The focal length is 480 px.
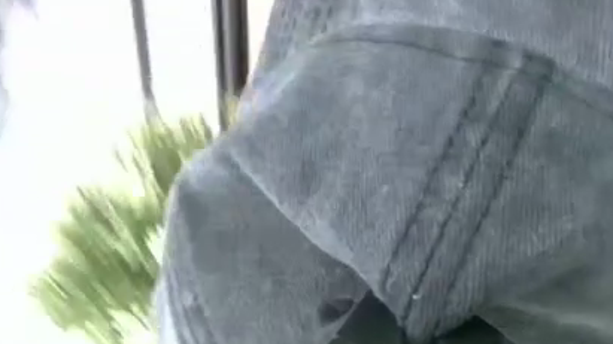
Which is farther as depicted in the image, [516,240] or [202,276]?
[202,276]

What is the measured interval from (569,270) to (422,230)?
2.8 centimetres

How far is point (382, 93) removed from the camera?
0.09 meters

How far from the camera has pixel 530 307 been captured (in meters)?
0.09

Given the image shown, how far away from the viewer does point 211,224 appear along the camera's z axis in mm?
109

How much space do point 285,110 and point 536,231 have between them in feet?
0.18

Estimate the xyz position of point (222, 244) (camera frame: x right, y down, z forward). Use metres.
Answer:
(-0.018, 0.016, 0.109)

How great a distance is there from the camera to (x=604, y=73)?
80mm

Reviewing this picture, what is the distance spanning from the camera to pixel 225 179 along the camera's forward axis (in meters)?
0.11

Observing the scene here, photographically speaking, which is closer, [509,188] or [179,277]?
[509,188]

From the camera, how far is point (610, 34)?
80 mm

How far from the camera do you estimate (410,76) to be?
0.291ft

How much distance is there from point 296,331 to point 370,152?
0.04 m

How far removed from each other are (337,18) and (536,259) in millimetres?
62

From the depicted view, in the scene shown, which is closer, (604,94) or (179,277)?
(604,94)

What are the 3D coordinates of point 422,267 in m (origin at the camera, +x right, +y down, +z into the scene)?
(0.021, 0.017, 0.083)

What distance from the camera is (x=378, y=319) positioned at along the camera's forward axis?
0.260 feet

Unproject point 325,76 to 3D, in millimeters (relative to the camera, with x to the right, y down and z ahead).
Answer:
(4, -19, 98)

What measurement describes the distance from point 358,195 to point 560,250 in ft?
0.12

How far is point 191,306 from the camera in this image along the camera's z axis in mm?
110

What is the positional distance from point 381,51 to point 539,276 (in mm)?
51
